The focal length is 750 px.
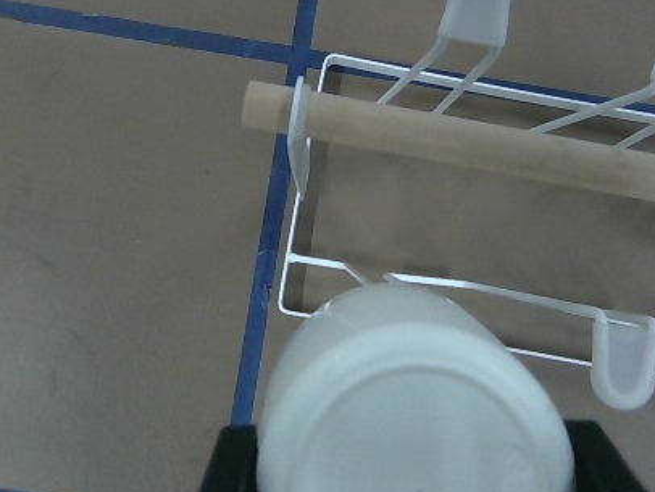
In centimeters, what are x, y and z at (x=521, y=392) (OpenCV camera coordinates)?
(3.6, 2.7, 13.9)

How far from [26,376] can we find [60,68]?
0.509 feet

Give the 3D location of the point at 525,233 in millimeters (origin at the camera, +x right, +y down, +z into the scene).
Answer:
(101, -7, 379)

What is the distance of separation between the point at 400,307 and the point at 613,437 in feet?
0.883

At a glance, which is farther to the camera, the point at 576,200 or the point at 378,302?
the point at 576,200

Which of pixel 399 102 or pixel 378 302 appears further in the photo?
pixel 399 102

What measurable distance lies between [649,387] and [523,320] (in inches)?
6.12

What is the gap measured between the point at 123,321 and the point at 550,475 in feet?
0.914

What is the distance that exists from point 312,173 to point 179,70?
8.7 centimetres

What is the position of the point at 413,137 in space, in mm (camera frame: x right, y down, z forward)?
(24, -30, 205)

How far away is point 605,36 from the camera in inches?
15.10

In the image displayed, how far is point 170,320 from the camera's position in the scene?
378 millimetres

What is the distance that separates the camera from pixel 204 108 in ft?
1.255

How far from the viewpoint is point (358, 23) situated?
15.13 inches

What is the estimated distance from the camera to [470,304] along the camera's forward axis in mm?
377

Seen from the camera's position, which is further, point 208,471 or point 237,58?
point 237,58

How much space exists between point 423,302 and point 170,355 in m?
0.245

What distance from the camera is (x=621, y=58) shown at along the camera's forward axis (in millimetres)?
383

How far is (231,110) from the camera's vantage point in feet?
1.255

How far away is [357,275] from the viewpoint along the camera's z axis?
0.376m

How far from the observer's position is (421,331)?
140 millimetres
